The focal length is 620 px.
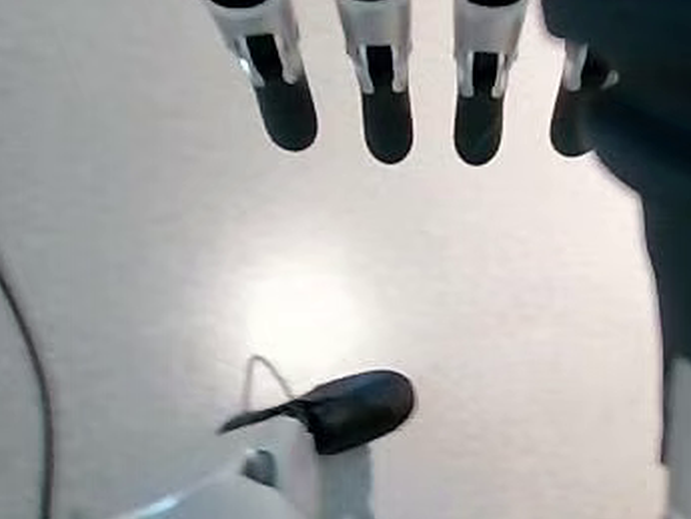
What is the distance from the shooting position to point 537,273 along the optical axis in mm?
698

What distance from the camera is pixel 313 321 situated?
681 mm

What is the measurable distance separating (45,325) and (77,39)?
11.70 inches

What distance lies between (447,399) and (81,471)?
369 mm

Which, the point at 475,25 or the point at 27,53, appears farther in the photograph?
the point at 27,53

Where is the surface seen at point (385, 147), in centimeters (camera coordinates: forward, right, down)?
(23.3, 1.5, -3.9)

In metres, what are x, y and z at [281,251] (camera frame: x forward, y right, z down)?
(0.700, -0.066, -0.006)

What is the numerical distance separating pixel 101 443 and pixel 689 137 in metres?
0.674

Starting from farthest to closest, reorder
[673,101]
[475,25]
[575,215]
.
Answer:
[575,215] > [475,25] > [673,101]

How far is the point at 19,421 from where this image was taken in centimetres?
65.3

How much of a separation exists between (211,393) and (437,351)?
0.783 ft

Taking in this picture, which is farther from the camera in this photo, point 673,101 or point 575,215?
point 575,215

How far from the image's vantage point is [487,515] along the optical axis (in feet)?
2.043

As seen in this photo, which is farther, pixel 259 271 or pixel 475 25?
pixel 259 271

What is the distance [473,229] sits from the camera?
709mm

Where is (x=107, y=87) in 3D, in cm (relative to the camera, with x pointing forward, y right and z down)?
(73.4, -23.7, -17.0)

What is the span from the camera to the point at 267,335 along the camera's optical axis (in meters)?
0.678

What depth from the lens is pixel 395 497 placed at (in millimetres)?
629

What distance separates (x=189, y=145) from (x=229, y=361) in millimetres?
230

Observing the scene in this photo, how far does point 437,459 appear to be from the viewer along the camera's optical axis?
64.0 centimetres

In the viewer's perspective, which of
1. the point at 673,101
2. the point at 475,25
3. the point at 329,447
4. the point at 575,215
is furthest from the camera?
the point at 575,215

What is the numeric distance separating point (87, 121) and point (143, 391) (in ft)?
0.924

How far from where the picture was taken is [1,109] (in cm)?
72.4
